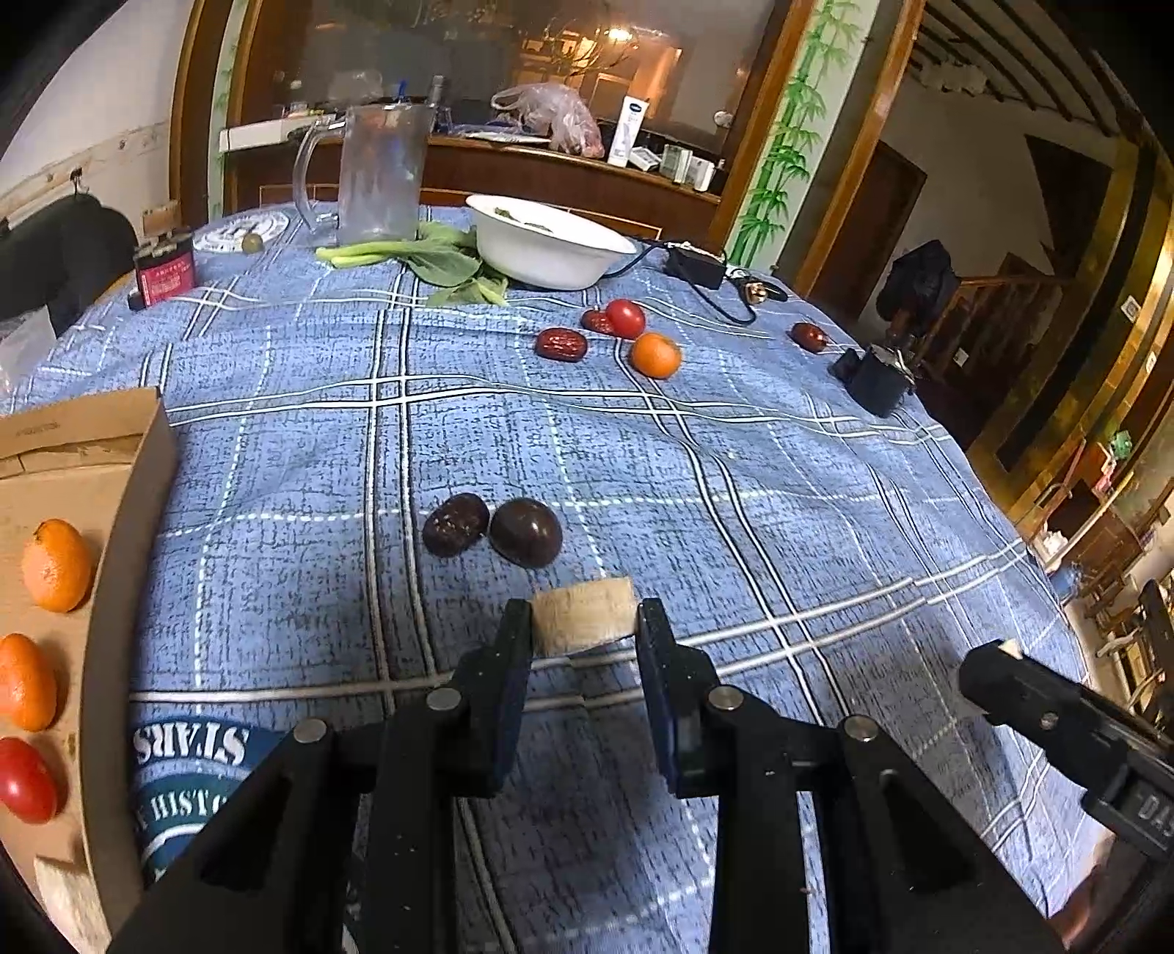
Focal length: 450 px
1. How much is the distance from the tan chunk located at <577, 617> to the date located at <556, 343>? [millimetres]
Close to 200 millimetres.
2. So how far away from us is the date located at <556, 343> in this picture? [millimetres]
Roughly 266 millimetres from the viewpoint.
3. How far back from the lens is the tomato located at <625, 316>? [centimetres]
Looks like 30.6 centimetres.
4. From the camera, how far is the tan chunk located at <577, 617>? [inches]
Close to 4.3 inches.
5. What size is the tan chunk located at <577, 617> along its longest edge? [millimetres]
28 millimetres end to end.
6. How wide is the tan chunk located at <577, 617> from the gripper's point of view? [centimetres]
1.6 centimetres, roughly.
